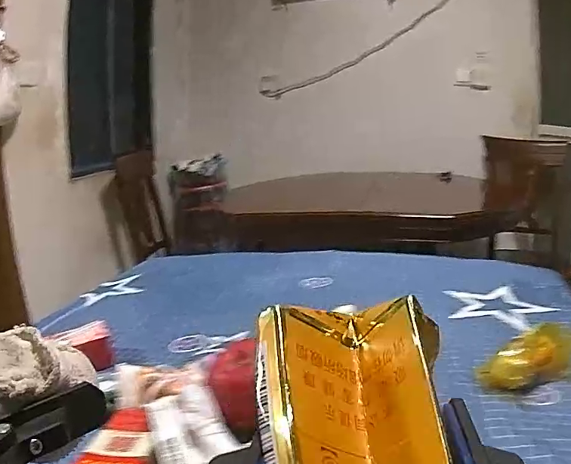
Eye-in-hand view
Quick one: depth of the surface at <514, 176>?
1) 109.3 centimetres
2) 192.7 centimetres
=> 2
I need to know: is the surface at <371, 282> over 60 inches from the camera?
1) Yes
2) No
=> 2
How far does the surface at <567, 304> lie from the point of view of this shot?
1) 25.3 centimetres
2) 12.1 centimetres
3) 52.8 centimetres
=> 3
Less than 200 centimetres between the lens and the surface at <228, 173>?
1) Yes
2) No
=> 2
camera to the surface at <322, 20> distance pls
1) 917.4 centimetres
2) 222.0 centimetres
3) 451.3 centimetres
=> 2
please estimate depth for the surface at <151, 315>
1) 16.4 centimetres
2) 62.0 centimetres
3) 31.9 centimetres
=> 2
